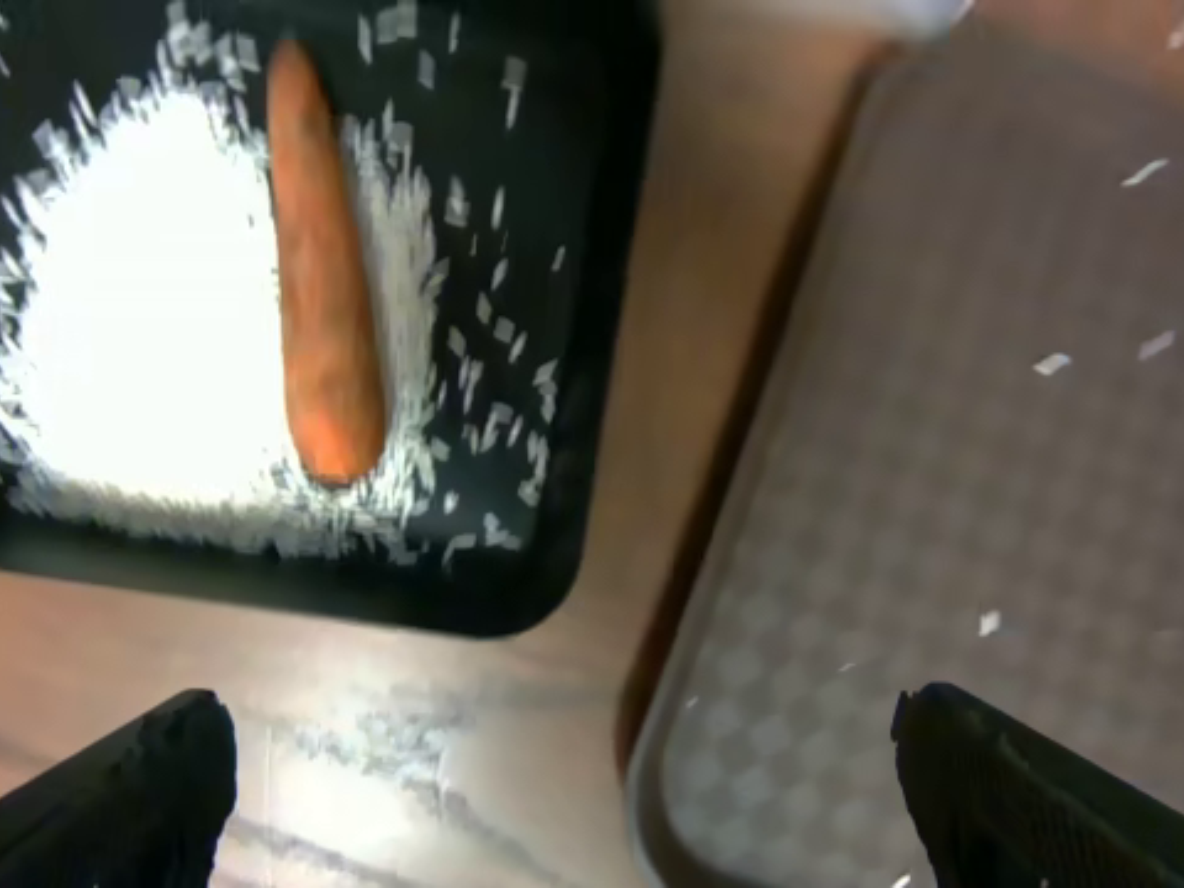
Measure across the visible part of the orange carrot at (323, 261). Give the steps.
Physical span: about 2.3 cm
Opposite edges: (281, 267), (364, 257)
Span in pixels = sqrt((364 - 281)^2 + (267 - 257)^2) = 84 px
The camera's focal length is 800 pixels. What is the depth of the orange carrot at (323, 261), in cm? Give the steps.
Distance from the camera = focal length * physical span / span in pixels = 800 * 2.3 / 84 = 21.9 cm
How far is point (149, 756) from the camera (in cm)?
8.0
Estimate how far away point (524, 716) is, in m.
0.25
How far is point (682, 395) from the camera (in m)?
0.26
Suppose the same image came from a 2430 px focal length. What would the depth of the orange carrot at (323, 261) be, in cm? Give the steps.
Distance from the camera = focal length * physical span / span in pixels = 2430 * 2.3 / 84 = 66.5 cm
